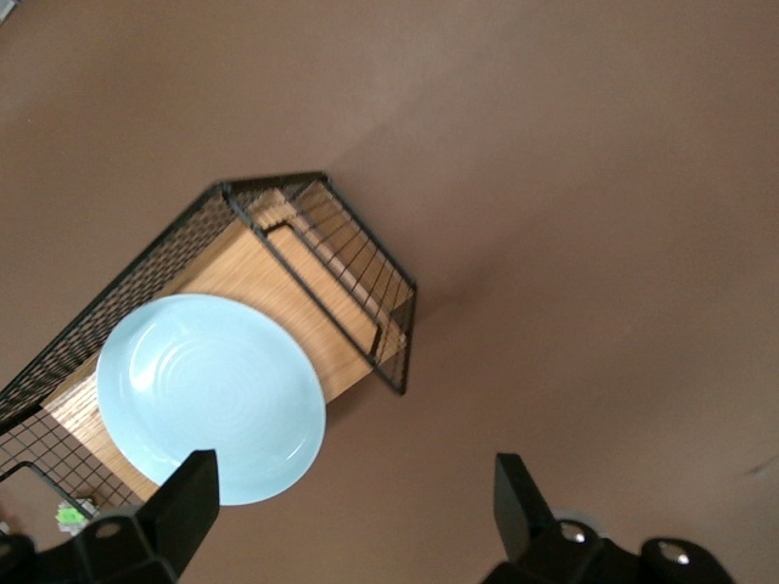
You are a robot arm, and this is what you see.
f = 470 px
My fingers vs the pale blue plate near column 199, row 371: how far apart, left to right? (in cm) Reply in plain English.
The left/right gap between the gripper fingers and the pale blue plate measures 13.3 cm to the left.

Going 10 cm along the direction the fingers point: short of the pale blue plate still? Write 1 for yes and 0 for no.
1

